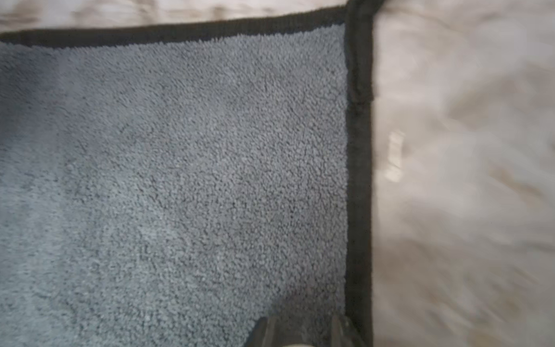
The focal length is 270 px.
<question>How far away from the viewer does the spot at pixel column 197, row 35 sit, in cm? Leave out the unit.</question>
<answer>11.9</answer>
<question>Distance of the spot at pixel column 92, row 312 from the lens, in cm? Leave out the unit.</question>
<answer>11.7</answer>
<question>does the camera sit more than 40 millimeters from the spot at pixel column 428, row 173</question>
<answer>Yep.</answer>
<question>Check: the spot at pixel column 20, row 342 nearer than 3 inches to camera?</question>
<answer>Nope.</answer>
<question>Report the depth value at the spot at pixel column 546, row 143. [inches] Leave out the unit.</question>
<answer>3.1</answer>
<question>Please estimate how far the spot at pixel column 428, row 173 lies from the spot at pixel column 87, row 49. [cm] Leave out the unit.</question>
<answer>15.7</answer>
